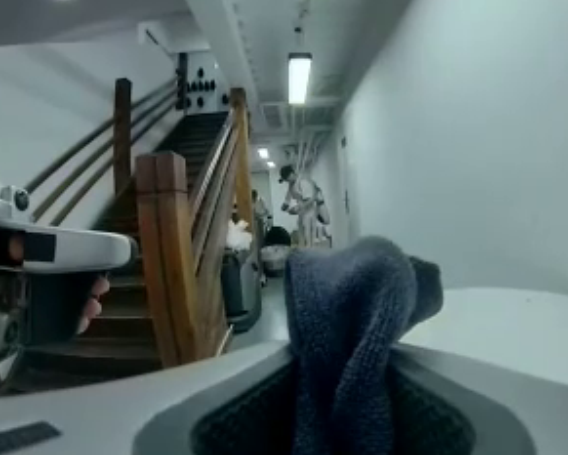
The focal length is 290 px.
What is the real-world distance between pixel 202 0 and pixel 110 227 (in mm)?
2063

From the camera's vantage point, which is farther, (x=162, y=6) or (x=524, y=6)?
(x=162, y=6)

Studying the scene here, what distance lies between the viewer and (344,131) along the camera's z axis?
145.06 inches

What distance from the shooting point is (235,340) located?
2373mm

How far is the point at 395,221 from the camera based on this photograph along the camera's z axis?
209.3cm

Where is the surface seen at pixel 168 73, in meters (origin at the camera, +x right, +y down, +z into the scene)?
(-2.074, -2.610, 4.693)

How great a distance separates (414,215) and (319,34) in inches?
75.63

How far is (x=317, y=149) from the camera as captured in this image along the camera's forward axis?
4568 mm

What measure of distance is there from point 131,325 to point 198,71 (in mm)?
4600

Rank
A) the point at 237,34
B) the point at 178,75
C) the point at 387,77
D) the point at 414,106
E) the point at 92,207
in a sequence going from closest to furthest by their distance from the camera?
the point at 414,106, the point at 387,77, the point at 237,34, the point at 92,207, the point at 178,75

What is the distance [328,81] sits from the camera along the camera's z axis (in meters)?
3.384

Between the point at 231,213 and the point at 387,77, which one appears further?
the point at 231,213

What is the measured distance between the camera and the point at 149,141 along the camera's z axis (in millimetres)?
3841

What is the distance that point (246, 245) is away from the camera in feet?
8.784

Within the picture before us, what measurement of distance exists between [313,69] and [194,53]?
9.525ft

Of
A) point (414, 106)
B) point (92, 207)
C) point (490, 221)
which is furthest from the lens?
point (92, 207)

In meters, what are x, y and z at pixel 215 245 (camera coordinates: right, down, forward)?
(-0.521, 0.136, 2.276)

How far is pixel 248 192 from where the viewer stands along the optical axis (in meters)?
3.158

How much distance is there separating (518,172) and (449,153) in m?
0.466

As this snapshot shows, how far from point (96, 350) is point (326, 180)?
3768mm

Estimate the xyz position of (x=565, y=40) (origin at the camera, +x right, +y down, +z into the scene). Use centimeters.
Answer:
(72.2, -48.8, 47.0)

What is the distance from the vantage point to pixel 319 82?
3415 millimetres

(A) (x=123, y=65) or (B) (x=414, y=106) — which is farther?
(A) (x=123, y=65)
